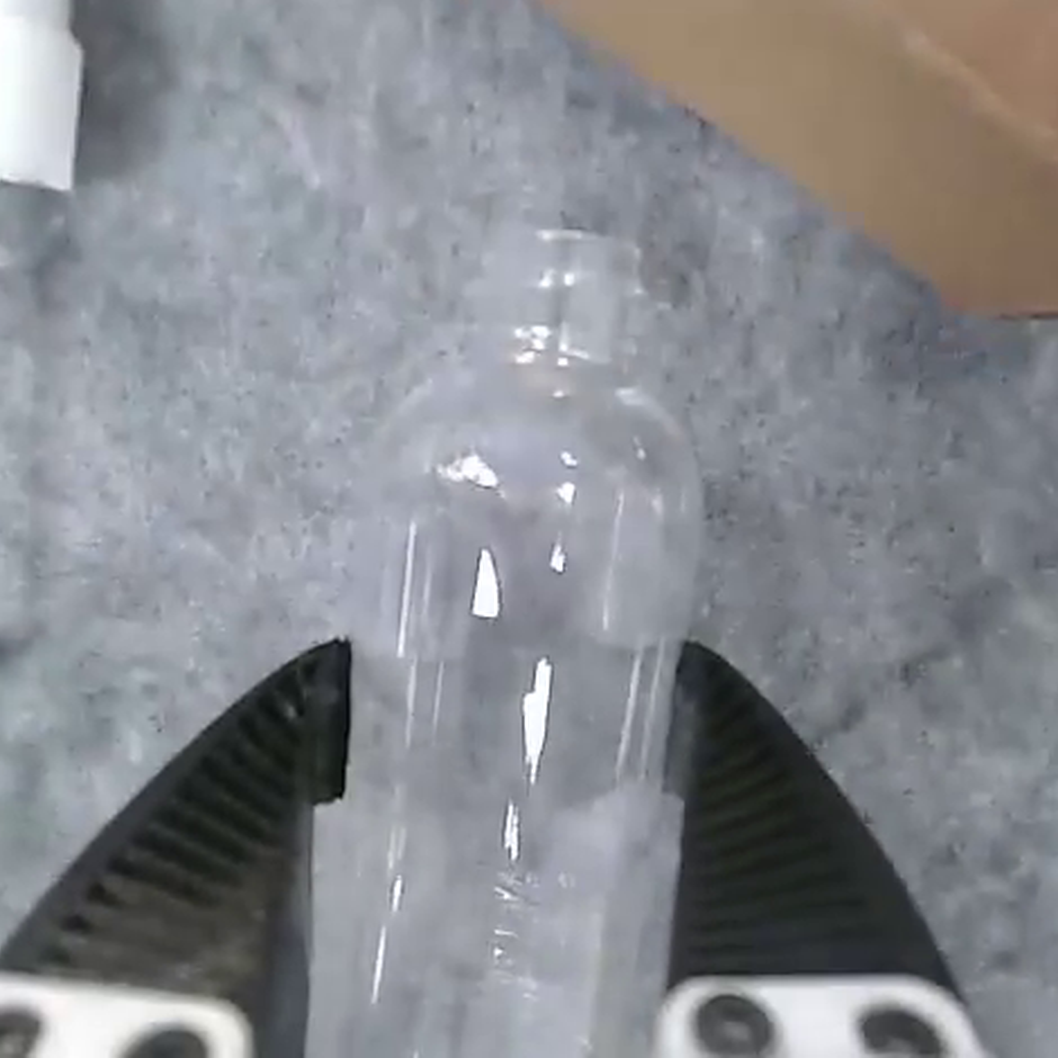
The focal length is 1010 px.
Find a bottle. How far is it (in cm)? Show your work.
Location: (500, 838)
Edges: (353, 638), (677, 661)
Span in the image = √((677 - 353)² + (661 - 638)²) = 325 px
Real span ≈ 4.4 cm
Depth = focal length · real span / span in the image = 1010 · 4.4 / 325 = 13.7 cm
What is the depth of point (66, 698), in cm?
14.3
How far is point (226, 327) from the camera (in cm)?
13.4
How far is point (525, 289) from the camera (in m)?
0.14
